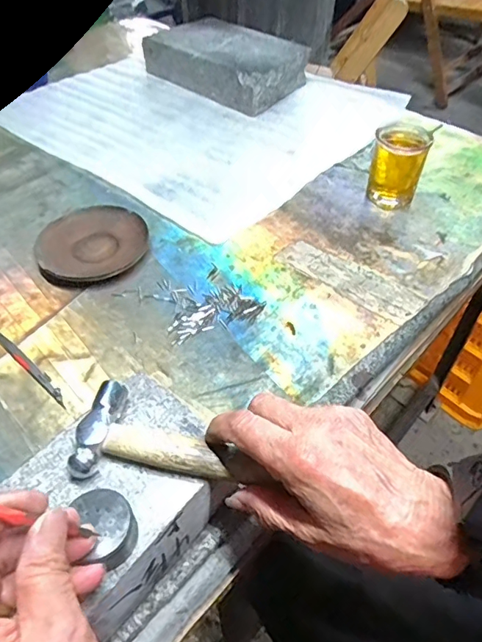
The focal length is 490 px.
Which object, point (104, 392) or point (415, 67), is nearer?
point (104, 392)

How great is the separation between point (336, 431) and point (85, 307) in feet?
0.999

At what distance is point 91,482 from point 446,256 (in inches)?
16.27

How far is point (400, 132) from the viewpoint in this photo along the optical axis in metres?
0.546

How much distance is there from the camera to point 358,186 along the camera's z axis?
1.989ft

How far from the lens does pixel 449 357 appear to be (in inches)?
35.58

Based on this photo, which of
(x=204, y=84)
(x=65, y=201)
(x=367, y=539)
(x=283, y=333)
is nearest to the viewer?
(x=367, y=539)

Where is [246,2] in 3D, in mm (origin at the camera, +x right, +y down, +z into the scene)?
(18, -1031, 1583)

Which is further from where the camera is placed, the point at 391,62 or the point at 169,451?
the point at 391,62

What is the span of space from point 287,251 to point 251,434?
306 mm

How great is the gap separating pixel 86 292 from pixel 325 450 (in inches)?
12.73

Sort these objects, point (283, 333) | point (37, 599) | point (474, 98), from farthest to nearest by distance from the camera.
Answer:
point (474, 98)
point (283, 333)
point (37, 599)

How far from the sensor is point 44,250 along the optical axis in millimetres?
510

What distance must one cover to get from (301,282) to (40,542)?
34.5 centimetres

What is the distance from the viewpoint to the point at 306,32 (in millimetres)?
1664

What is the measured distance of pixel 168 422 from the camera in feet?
1.050

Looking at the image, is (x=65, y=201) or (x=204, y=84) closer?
(x=65, y=201)

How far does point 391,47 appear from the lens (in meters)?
2.062

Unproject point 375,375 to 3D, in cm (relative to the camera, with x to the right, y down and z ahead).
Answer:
(11.3, 4.6, 40.9)

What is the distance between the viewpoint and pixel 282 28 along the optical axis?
1623 mm

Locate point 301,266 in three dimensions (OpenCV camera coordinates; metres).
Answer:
(0.063, -0.057, 0.509)

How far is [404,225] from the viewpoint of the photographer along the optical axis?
21.75 inches

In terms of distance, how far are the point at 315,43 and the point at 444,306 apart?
1583 mm
